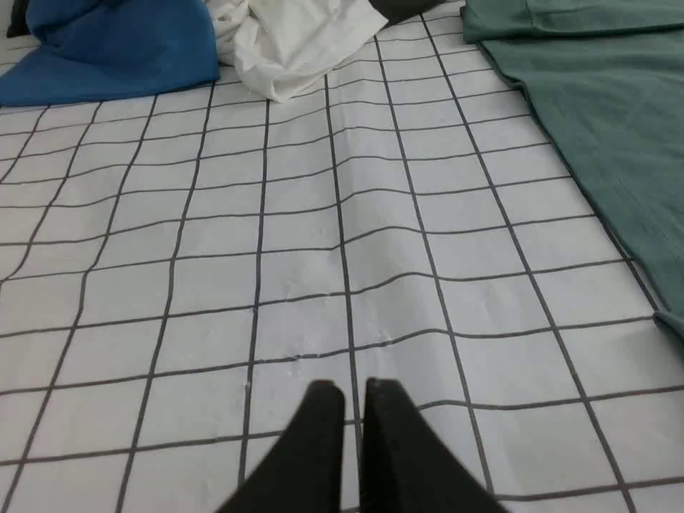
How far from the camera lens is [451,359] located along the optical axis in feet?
0.917

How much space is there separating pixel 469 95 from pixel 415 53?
0.089m

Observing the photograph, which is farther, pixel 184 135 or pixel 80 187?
pixel 184 135

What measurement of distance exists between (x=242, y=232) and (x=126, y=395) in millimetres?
120

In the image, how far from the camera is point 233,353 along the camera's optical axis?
300 mm

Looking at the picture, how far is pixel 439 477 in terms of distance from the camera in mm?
81

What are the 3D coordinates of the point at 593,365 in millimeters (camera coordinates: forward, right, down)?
(272, 106, 46)

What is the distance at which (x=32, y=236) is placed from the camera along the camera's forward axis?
1.289 feet

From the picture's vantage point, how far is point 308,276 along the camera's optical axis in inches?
13.25

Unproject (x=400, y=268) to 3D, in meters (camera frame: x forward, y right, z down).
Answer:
(0.326, 0.030, 0.006)

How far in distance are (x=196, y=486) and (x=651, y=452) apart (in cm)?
17.2

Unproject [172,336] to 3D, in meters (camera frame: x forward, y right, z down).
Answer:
(0.314, -0.083, 0.039)

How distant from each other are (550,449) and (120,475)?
0.553 feet

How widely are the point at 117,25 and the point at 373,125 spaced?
0.875ft

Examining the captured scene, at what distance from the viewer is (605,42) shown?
501 mm

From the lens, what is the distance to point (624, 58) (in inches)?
18.65

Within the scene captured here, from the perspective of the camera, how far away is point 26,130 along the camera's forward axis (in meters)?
0.510

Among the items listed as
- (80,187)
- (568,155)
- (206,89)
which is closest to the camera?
(568,155)

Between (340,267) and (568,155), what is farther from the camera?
(568,155)

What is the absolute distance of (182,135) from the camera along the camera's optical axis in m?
0.474

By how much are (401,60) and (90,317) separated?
32.7 cm

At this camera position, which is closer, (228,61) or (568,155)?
(568,155)

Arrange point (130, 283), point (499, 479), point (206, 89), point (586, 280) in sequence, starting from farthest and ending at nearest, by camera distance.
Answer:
point (206, 89) → point (130, 283) → point (586, 280) → point (499, 479)
